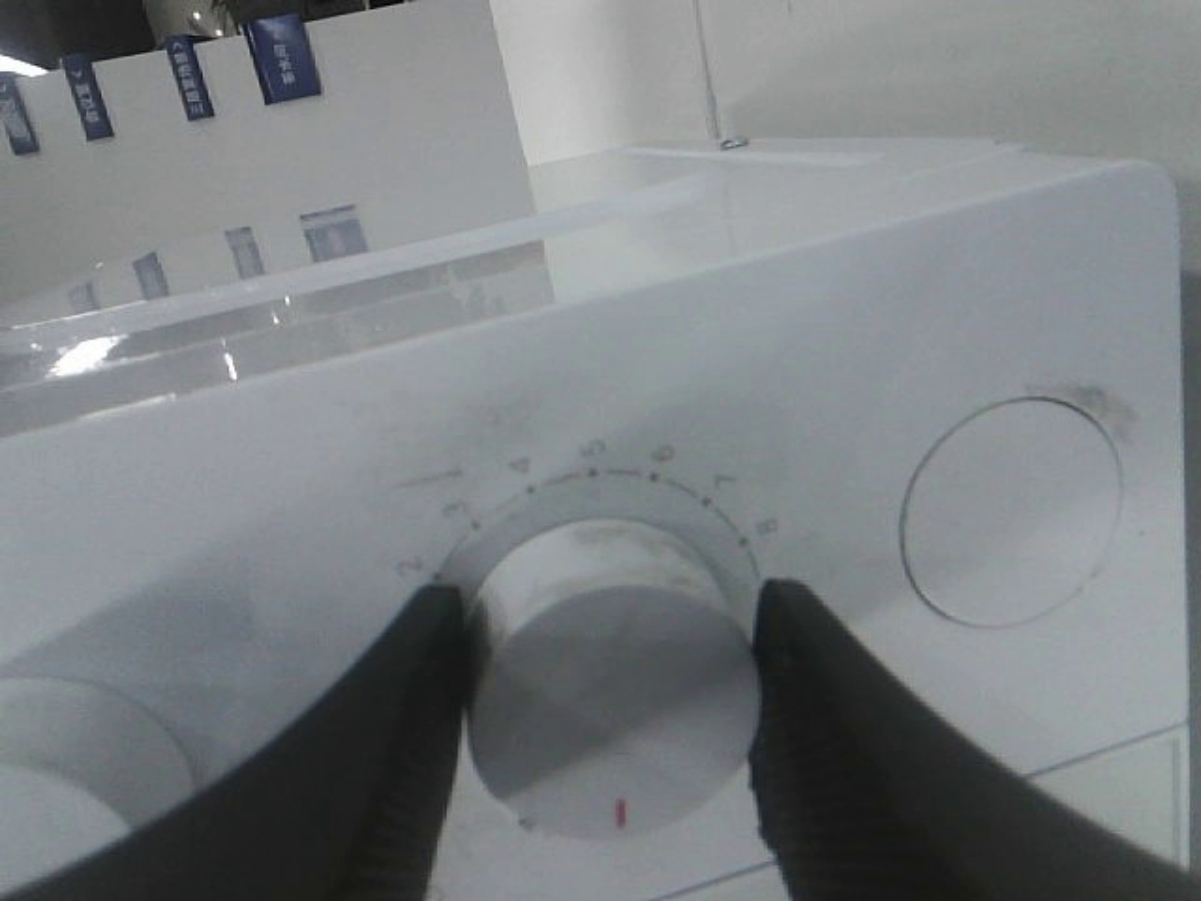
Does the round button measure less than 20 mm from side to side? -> nope
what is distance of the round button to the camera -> roughly 138 mm
